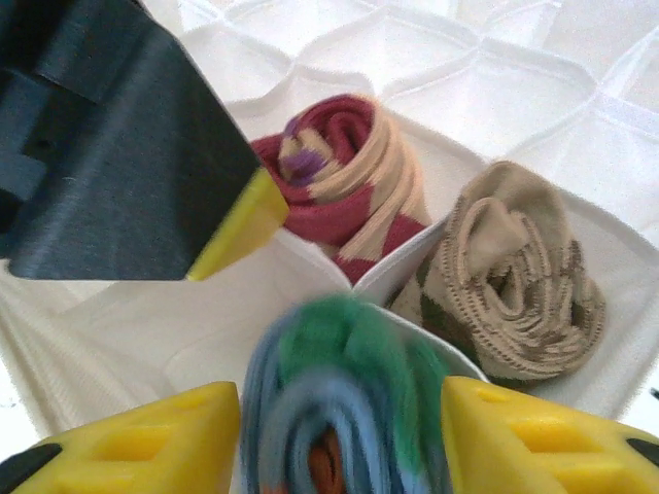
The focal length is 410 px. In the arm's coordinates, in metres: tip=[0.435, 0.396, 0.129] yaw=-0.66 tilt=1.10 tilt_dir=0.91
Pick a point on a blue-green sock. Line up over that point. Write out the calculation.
Blue-green sock: pixel (340, 402)
Spot straight below the gripper: (338, 419)
Offset right in the picture ~ 0.001 m
Offset up in the picture ~ 0.004 m
Picture right, in the arm's axes = (cos(yaw), sin(yaw)) = (cos(-0.66), sin(-0.66)) = (0.790, -0.613)
Picture up, in the arm's axes = (-sin(yaw), cos(yaw)) = (0.613, 0.790)
Move = offset right * picture right + offset up * picture up = 0.001 * (0.790, -0.613) + 0.004 * (0.613, 0.790) = (0.003, 0.003) m
New position = tip + move = (0.435, 0.396) + (0.003, 0.003) = (0.438, 0.399) m
Distance to move = sqrt(0.003**2 + 0.003**2) = 0.004 m
Lined up already (within 0.02 m)? 0.004 < 0.02, so yes
